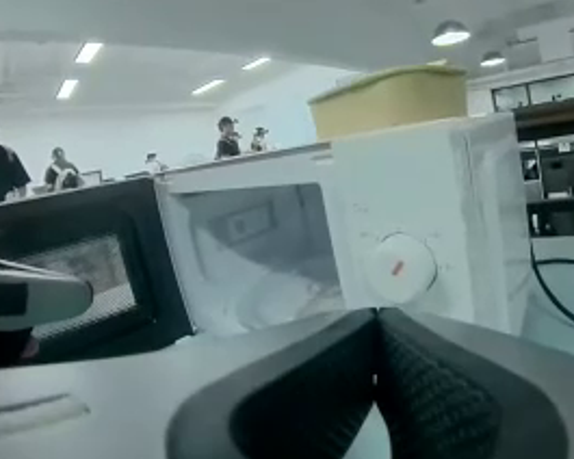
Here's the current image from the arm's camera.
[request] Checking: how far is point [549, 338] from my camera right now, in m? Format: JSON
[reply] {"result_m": 0.311}
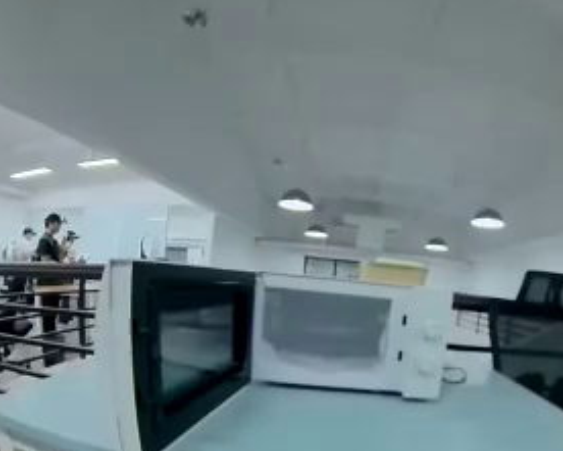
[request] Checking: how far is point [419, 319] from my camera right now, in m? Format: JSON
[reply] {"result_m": 0.599}
